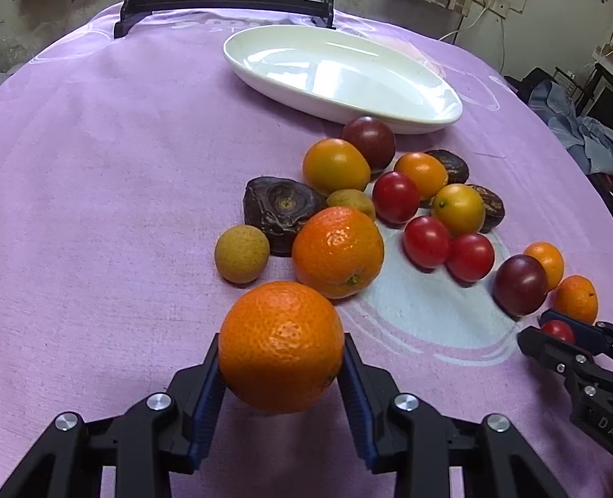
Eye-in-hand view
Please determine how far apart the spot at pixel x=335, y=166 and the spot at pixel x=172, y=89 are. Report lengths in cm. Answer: 18.3
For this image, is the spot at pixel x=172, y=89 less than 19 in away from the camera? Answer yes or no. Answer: Yes.
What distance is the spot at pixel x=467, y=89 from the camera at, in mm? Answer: 413
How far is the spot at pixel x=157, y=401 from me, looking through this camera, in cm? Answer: 7.0
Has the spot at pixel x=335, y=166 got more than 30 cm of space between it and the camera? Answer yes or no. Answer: No.
